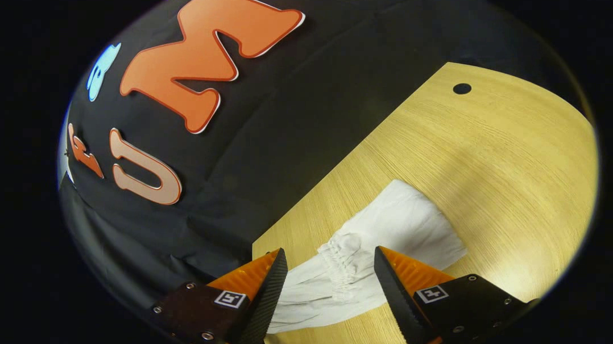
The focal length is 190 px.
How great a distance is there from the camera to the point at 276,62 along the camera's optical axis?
11.40 inches

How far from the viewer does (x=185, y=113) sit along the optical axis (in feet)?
1.010

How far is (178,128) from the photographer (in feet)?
1.068

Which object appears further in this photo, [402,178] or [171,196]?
[171,196]

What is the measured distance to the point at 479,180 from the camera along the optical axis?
193mm

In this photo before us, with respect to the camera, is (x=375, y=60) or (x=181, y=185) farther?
(x=181, y=185)

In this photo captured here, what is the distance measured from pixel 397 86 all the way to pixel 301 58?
0.258 meters

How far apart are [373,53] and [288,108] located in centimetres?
24.5

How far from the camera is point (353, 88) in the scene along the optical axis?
36.4cm

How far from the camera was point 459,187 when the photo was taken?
221mm

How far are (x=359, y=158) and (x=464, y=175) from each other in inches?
11.00

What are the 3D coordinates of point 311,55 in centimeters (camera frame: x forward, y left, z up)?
(29.2, -0.3, 26.4)

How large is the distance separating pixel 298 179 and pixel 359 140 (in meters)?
0.212

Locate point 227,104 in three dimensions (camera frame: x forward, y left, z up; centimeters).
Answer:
(32.6, 16.7, 15.8)

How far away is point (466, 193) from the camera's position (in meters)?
0.205

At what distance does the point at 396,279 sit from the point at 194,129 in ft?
1.446

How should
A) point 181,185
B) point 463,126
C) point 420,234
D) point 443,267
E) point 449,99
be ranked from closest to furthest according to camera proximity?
1. point 443,267
2. point 420,234
3. point 463,126
4. point 449,99
5. point 181,185

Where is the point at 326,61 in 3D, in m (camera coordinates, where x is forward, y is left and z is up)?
(0.308, -0.035, 0.259)

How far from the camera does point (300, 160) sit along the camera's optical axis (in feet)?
1.564

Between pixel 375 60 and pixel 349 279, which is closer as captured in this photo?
pixel 349 279

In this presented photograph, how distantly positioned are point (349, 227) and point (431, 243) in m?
0.186

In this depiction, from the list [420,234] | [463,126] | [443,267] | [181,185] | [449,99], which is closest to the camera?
[443,267]

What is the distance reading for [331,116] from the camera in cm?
40.5
